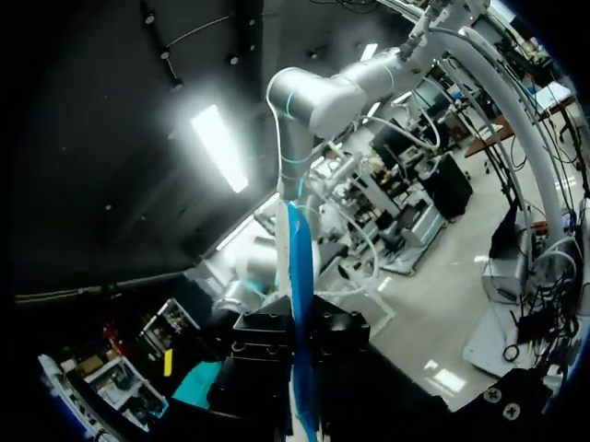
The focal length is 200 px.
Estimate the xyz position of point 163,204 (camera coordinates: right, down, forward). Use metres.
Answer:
(-2.951, -0.495, 3.309)

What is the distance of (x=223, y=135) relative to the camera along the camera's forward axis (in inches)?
78.51

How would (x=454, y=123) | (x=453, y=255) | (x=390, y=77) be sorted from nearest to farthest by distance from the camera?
(x=390, y=77) → (x=453, y=255) → (x=454, y=123)

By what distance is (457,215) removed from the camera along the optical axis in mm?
1586

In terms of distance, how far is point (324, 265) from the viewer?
127.8 cm

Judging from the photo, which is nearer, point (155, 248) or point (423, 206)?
point (423, 206)

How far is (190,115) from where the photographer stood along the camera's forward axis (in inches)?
82.97

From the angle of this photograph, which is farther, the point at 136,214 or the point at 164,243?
the point at 164,243

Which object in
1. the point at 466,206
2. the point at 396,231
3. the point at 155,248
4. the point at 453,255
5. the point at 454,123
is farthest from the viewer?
the point at 155,248

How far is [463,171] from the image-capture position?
6.966 feet

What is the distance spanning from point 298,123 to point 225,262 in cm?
675.9

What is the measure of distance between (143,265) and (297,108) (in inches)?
195.73

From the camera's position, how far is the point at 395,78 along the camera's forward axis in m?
0.346

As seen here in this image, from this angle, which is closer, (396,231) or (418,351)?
(418,351)

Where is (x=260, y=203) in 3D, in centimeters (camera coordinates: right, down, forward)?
(-140.1, -81.9, 616.6)

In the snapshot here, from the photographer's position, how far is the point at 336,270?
4.380ft

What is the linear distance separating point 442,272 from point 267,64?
3093 mm

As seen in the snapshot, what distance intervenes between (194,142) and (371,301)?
10.856 ft

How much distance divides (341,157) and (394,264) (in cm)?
126.6

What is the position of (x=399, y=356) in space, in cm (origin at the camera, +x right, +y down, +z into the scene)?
(60.0, 80.7, 91.4)

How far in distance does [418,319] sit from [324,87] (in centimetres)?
140.0

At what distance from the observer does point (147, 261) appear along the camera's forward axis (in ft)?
11.625

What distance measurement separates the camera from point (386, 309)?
51.63 inches
